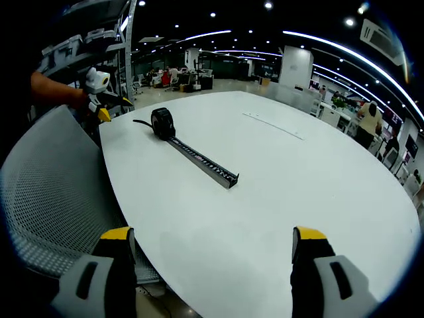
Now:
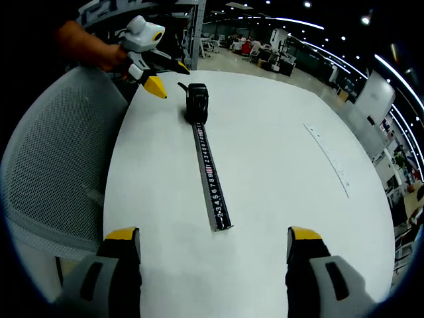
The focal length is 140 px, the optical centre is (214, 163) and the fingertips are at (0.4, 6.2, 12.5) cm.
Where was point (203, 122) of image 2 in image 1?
[174, 136]
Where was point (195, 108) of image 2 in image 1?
[165, 125]
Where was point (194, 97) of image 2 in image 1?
[162, 117]
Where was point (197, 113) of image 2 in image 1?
[167, 130]
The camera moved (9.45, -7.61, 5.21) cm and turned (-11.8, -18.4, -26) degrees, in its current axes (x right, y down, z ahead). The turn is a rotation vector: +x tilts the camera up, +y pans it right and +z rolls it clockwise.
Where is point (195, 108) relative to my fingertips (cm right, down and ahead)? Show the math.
In image 1: (165, 125)
Lens distortion: small
Corrected for the turn = (165, 125) rotated by (11.8, 18.4, 26) degrees = (237, 86)
Disparity in x = 237 - 195 = 42 px
Pixels from centre = 237 - 214 = 23 px
Depth = (focal length · move right - pixels from centre · move ahead) / disparity = (140 · 9.45 - 23 · 5.21) / 42 = (1323 - 119.83) / 42 = 1203.17 / 42 = 28.6 cm
Right of the camera ≈ -4.0 cm
Down from the camera ≈ -11.9 cm
From the fingertips = (right, down, depth) - fingertips = (-4.0, -11.9, 28.6) - (0.4, 6.2, 12.5) = (-4.4, -18.1, 16.1) cm
Is that point where the fingertips would close? no
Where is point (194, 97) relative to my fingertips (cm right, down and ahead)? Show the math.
In image 1: (162, 117)
Lens distortion: small
Corrected for the turn = (162, 117) rotated by (11.8, 18.4, 26) degrees = (238, 76)
Disparity in x = 238 - 194 = 44 px
Pixels from centre = 238 - 214 = 24 px
Depth = (focal length · move right - pixels from centre · move ahead) / disparity = (140 · 9.45 - 24 · 5.21) / 44 = (1323 - 125.04) / 44 = 1197.96 / 44 = 27.2 cm
Right of the camera ≈ -4.2 cm
Down from the camera ≈ -14.1 cm
From the fingertips = (right, down, depth) - fingertips = (-4.2, -14.1, 27.2) - (0.4, 6.2, 12.5) = (-4.6, -20.3, 14.7) cm
Is that point where the fingertips would close? no
